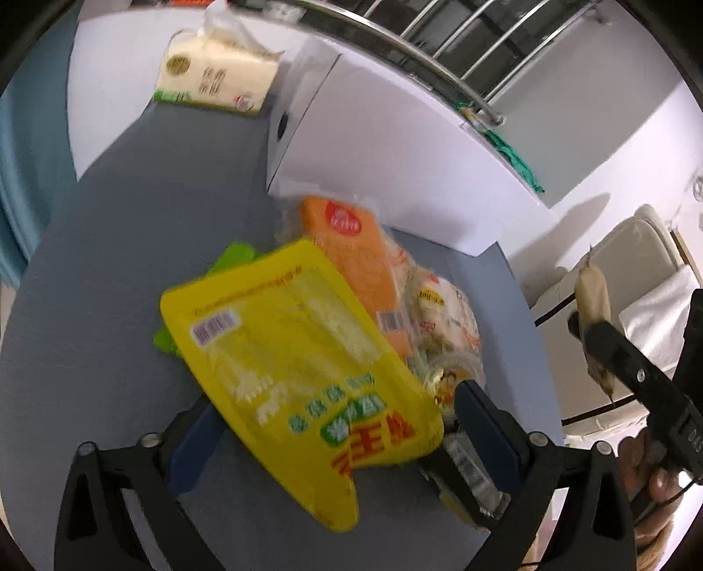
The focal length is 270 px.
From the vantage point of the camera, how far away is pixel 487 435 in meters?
0.08

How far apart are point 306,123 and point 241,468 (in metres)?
0.20

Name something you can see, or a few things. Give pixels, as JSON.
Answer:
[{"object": "orange clear-film packet", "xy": [360, 268]}, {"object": "soft tissue pack", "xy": [215, 79]}, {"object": "small green wrapper", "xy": [233, 259]}]

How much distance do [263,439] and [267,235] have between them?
13.0cm

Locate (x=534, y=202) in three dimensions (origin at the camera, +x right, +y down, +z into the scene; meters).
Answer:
(0.221, -0.120, 0.245)

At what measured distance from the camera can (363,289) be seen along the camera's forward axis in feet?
0.49

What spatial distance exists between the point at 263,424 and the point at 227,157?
208mm

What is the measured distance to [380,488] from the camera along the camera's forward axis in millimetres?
125

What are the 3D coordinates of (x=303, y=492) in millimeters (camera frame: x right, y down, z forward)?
(-16, 70, 82)

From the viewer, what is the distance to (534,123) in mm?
591

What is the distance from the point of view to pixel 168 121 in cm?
17.5

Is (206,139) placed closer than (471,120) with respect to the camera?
Yes

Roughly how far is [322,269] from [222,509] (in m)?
0.13

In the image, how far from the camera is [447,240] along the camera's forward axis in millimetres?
291

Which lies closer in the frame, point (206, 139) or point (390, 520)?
point (390, 520)

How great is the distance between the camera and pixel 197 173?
165 mm

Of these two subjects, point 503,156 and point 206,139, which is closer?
point 206,139

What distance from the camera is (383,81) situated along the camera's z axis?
0.12 meters
